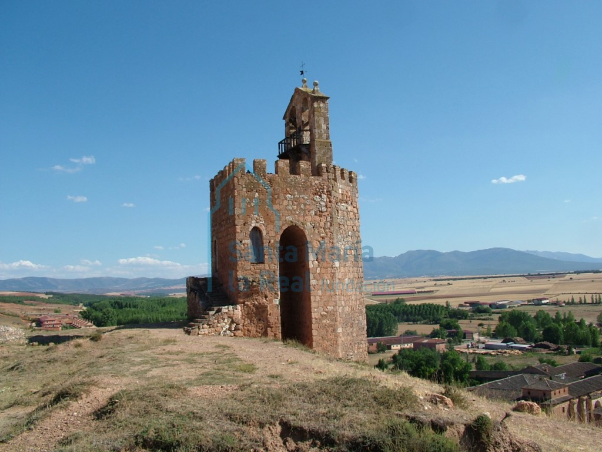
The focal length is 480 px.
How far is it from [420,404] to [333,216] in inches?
337

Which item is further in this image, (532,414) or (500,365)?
(500,365)

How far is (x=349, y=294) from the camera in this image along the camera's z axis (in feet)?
50.7

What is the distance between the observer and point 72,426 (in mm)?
6320

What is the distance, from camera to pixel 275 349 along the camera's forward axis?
11.8m

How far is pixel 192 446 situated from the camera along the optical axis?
5.61 meters

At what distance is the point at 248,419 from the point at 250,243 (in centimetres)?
811

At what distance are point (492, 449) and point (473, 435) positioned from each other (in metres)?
0.29

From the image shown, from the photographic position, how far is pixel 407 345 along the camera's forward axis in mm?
76000

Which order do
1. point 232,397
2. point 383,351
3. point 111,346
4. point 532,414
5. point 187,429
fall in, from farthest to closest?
point 383,351
point 111,346
point 532,414
point 232,397
point 187,429

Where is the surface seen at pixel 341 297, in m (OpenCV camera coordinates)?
(1.27, 2.25, 15.15)

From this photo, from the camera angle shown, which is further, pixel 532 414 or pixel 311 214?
pixel 311 214

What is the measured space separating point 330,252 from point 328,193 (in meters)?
1.87

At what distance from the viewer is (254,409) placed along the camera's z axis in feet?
21.8

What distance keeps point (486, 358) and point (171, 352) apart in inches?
2532

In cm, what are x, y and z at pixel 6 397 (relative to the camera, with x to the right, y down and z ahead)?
(-528, 307, 861)

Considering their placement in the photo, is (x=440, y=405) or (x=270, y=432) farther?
(x=440, y=405)

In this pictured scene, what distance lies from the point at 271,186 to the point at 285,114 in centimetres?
542

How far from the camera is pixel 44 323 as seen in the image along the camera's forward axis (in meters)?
33.3

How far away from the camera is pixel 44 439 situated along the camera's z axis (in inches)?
235

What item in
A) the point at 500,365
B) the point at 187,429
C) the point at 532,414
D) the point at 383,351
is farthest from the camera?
the point at 383,351

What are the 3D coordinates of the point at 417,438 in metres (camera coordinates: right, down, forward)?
(1.46, 2.67, 6.04)

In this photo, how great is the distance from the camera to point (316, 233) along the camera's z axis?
14.9 m
